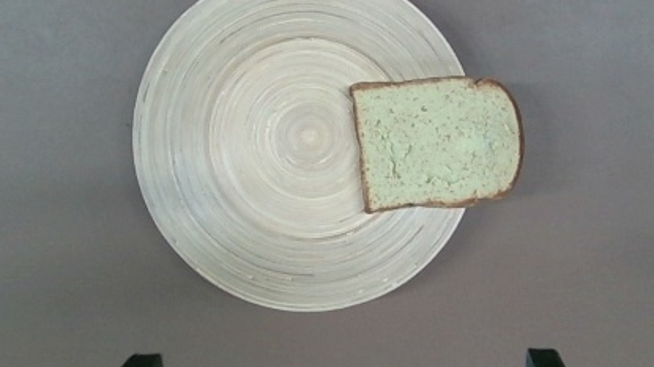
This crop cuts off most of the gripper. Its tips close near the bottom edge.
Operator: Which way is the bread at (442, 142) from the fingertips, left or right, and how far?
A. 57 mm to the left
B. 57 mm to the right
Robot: B. 57 mm to the right
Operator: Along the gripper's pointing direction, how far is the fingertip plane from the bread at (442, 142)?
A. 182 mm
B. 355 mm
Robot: B. 355 mm
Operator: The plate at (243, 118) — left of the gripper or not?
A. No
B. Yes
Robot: B. Yes
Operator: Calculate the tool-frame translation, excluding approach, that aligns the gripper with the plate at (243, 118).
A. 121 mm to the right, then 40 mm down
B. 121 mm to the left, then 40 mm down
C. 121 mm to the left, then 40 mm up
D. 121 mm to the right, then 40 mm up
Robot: C. 121 mm to the left, then 40 mm up
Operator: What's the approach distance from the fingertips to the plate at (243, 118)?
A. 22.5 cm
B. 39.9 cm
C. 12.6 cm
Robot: B. 39.9 cm
